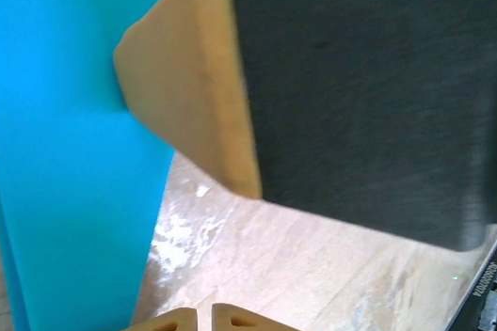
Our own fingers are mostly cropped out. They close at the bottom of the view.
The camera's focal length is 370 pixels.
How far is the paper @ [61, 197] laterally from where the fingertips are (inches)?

1.2 to the left

